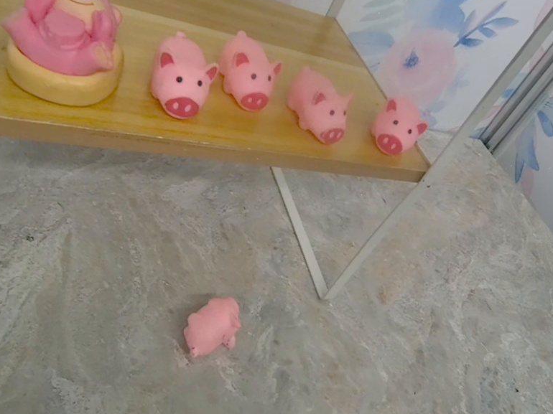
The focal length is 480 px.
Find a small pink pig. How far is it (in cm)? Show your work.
Pixel: (181, 78)
Opposite edges: (158, 99), (202, 54)
Apparent span = sqrt((202 - 158)^2 + (99 - 54)^2) = 63 px
Actual span ≈ 3.3 cm
Depth = focal length * actual span / apparent span = 480 * 3.3 / 63 = 25.1 cm
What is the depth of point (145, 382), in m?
0.33
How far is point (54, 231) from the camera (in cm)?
37.1
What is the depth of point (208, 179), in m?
0.48
